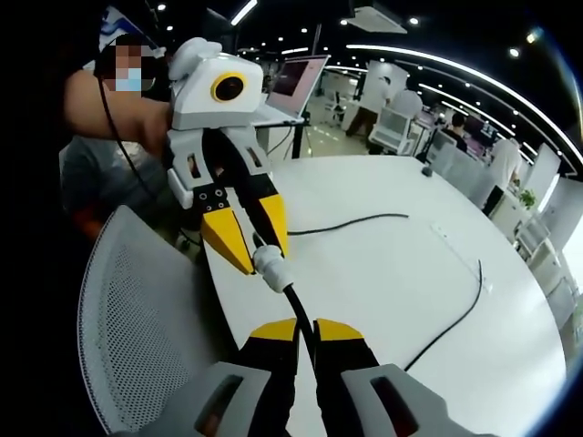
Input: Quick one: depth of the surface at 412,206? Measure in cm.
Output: 55.9 cm.
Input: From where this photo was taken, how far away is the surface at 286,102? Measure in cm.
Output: 57.4 cm.
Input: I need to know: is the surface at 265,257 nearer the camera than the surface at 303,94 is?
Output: Yes.
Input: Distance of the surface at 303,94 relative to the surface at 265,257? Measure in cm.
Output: 56.9 cm.
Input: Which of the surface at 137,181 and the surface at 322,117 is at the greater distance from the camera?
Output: The surface at 322,117.
